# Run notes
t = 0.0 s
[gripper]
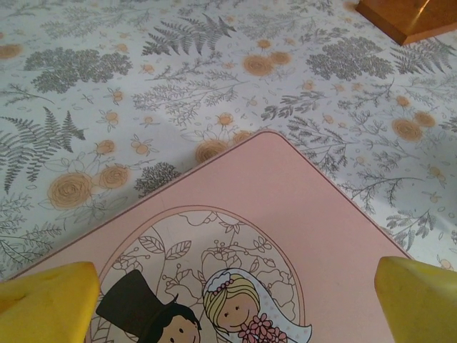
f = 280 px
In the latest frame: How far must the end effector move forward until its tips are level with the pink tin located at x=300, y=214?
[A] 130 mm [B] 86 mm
[B]
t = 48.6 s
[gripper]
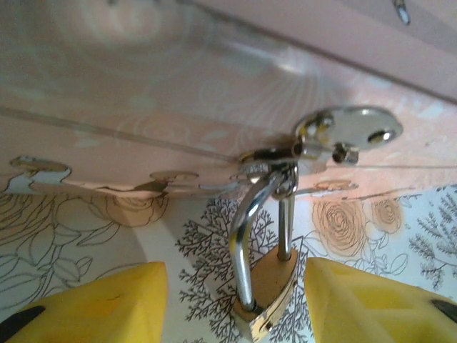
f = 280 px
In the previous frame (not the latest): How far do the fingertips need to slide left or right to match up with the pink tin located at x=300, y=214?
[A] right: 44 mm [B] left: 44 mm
[A]
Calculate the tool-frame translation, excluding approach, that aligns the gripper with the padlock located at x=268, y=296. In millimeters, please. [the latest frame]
Right: 10 mm; down: 3 mm
